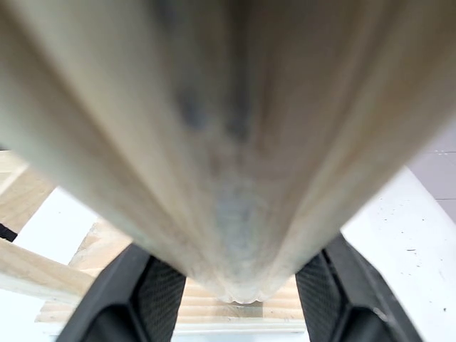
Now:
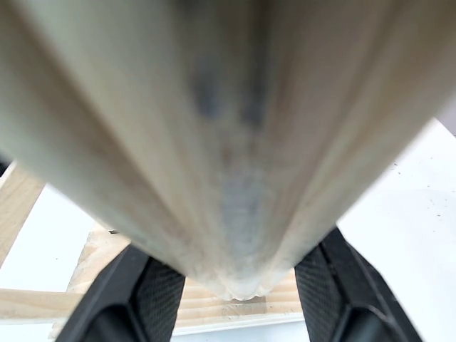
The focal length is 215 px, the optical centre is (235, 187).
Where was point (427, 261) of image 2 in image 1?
[380, 248]
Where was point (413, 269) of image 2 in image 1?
[367, 251]
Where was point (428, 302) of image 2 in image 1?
hidden
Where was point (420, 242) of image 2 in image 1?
[376, 234]
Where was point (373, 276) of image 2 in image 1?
on the gripper
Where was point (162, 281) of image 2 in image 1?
on the gripper
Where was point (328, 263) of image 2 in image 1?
on the gripper
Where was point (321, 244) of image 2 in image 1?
on the gripper
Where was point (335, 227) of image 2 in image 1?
on the gripper
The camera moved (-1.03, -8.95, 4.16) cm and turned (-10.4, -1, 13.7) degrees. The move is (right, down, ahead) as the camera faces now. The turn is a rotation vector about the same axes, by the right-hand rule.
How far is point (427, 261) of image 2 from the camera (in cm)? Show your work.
Same point in image 1: (380, 248)
Lens distortion: small
With the camera's turn undone = (380, 248) rotated by (10.4, 1, -13.7) degrees = (388, 173)
Disparity in y = 173 - 261 = -88 px
Pixels from centre = 173 - 187 = -14 px
Depth = (focal length * move down - pixels from centre * move ahead) / disparity = (215 * (-8.95) - (-14) * 4.16) / (-88) = (-1924.25 - (-58.24)) / (-88) = -1866.01 / (-88) = 21.2 cm
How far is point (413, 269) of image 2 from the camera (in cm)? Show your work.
Same point in image 1: (367, 251)
Lens distortion: small
With the camera's turn undone = (367, 251) rotated by (10.4, 1, -13.7) degrees = (376, 178)
Disparity in y = 178 - 269 = -91 px
Pixels from centre = 178 - 187 = -9 px
Depth = (focal length * move down - pixels from centre * move ahead) / disparity = (215 * (-8.95) - (-9) * 4.16) / (-91) = (-1924.25 - (-37.44)) / (-91) = -1886.81 / (-91) = 20.7 cm
